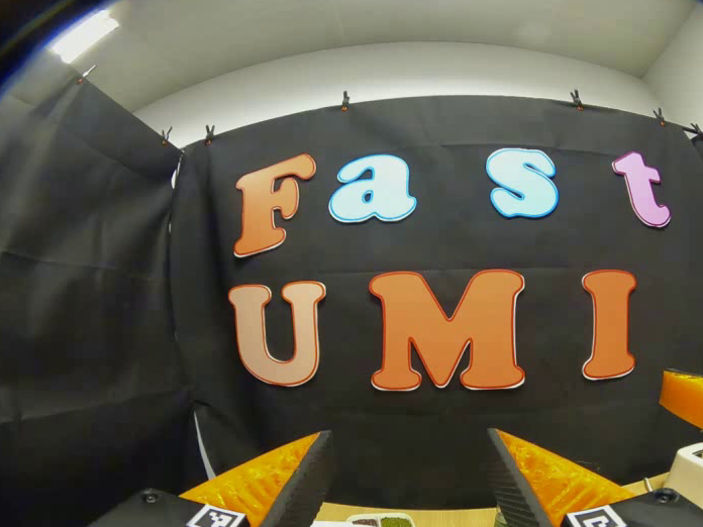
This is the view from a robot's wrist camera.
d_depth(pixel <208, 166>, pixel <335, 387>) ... 37 centimetres
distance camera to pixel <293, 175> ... 95 centimetres
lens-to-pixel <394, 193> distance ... 81 centimetres
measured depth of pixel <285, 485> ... 9 centimetres
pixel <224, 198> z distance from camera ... 103 centimetres
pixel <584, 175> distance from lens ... 66 centimetres
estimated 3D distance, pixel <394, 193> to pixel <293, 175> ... 34 centimetres
